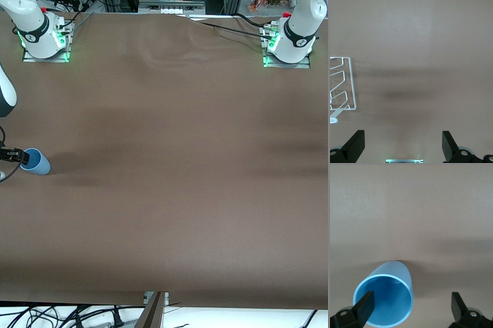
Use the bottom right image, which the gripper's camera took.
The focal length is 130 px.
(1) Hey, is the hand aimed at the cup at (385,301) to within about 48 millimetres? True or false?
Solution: false
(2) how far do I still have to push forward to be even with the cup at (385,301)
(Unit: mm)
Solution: I'd say 58 millimetres.
